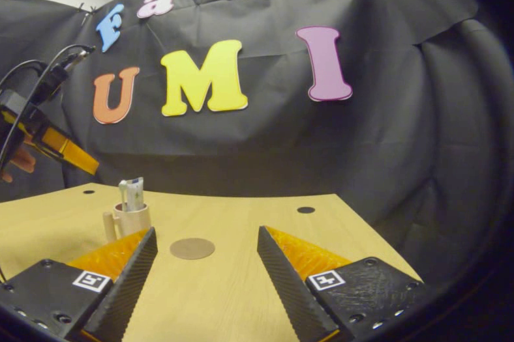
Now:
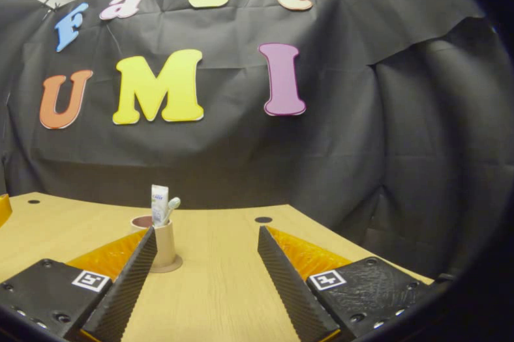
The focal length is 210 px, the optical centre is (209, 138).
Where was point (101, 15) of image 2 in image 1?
[138, 14]
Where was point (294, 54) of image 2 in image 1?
[335, 37]
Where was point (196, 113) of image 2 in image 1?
[240, 101]
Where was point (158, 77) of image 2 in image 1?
[202, 69]
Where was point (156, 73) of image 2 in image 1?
[199, 66]
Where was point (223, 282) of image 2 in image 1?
[248, 270]
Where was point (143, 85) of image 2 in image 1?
[188, 77]
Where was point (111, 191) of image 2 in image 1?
[162, 180]
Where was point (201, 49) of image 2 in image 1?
[240, 39]
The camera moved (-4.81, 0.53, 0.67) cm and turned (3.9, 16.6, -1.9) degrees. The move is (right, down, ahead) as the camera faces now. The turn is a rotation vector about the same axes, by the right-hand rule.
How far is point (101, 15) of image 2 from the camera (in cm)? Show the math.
Same point in image 1: (138, 14)
Lens distortion: too large to triangulate
Depth ≈ 84.0 cm
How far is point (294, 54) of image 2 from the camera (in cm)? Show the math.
Same point in image 1: (335, 37)
Lens distortion: too large to triangulate
Depth ≈ 67.7 cm
